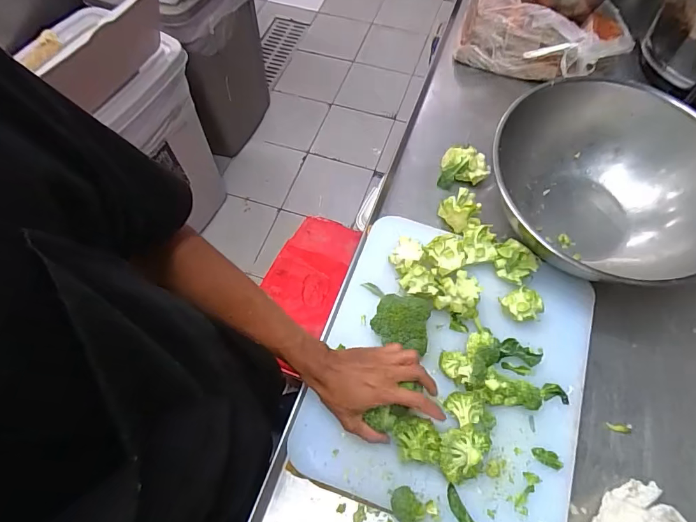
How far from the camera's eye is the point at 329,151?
2067 mm

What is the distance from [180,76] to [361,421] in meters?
1.13

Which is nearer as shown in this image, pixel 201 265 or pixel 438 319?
pixel 201 265

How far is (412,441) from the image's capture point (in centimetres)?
51.3

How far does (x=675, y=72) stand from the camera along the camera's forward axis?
79.4 centimetres

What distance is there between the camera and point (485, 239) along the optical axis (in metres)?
0.62

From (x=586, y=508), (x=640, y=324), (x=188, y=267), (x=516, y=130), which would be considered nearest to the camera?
(x=188, y=267)

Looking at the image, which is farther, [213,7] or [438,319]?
[213,7]

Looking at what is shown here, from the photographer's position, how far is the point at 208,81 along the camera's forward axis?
5.370ft

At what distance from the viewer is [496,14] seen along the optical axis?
2.498 ft

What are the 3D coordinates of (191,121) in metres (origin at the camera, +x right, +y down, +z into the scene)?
(-0.490, -0.439, 1.336)

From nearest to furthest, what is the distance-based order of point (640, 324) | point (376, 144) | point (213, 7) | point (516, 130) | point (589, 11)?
point (640, 324)
point (516, 130)
point (589, 11)
point (213, 7)
point (376, 144)

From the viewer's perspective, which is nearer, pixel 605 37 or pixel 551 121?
pixel 551 121

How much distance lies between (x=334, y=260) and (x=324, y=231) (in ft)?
0.33

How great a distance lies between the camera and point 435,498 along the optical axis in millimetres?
512

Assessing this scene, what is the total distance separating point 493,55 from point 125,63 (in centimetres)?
90.9

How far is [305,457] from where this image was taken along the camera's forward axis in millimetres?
536

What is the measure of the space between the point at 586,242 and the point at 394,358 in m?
0.40

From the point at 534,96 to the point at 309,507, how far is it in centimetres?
66.7

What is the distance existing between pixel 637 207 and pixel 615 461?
395 millimetres

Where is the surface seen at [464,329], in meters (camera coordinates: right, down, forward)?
(0.165, 0.097, 0.606)

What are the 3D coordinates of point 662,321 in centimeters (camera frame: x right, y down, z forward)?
(45.9, 8.8, 62.2)

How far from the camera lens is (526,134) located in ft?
2.30
